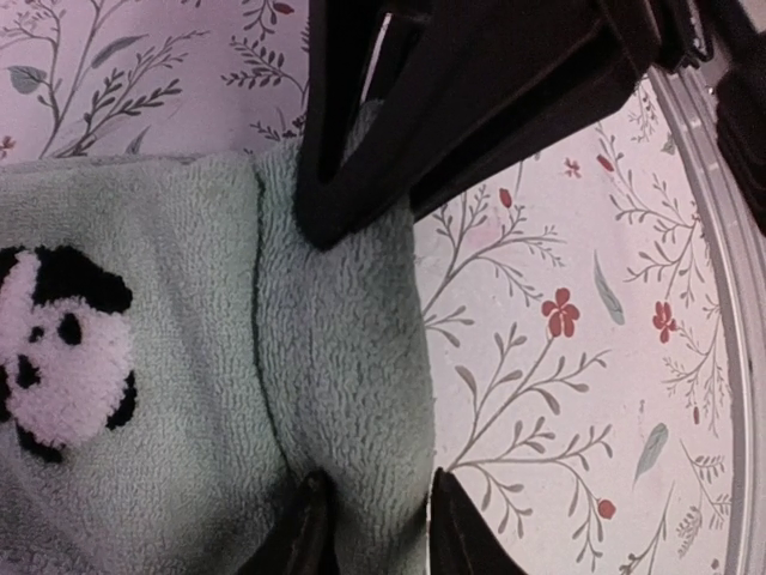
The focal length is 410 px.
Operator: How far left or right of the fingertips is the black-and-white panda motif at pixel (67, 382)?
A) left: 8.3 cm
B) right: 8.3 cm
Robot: A
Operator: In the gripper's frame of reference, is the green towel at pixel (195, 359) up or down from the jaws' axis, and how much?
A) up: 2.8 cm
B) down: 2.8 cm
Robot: A
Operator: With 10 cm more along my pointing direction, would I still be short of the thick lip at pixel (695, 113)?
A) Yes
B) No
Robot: A
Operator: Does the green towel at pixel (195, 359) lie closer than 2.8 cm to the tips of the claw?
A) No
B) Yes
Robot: A
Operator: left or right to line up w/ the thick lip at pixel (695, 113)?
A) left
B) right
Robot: B
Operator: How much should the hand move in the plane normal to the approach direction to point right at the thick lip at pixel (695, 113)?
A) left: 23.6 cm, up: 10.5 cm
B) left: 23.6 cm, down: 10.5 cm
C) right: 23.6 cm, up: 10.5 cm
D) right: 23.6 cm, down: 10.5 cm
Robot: C
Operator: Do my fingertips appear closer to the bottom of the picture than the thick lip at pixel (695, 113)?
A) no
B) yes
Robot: B
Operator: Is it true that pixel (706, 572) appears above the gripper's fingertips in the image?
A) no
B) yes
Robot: A
